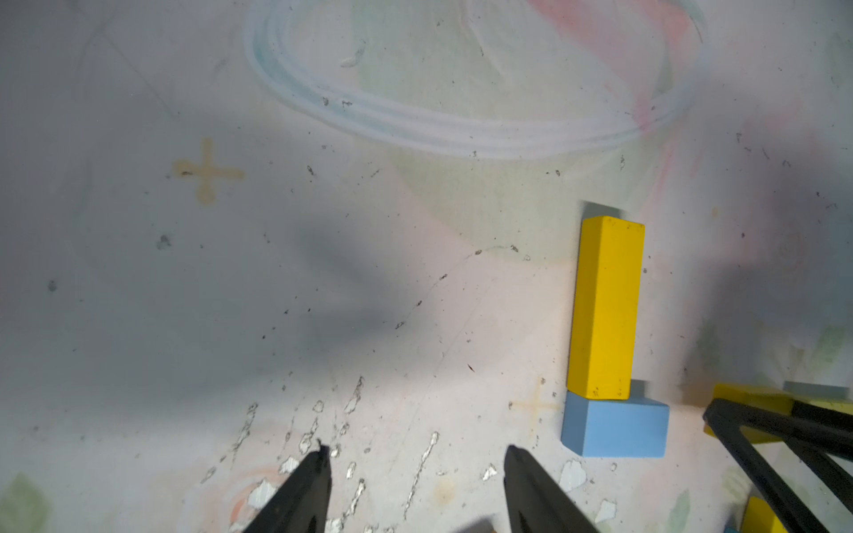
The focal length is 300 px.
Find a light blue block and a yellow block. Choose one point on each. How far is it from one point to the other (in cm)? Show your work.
Light blue block: at (608, 428), depth ~ 15.7 cm
Yellow block: at (611, 237), depth ~ 15.7 cm
Offset across the image ~ 9.4 cm
Depth offset = 15.7 - 15.7 = 0.0 cm
Straight-line distance = sqrt(offset across the image**2 + depth offset**2) = sqrt(9.4**2 + 0.0**2) = 9.4 cm
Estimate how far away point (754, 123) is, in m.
0.21
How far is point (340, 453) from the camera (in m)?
0.13
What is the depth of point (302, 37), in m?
0.13
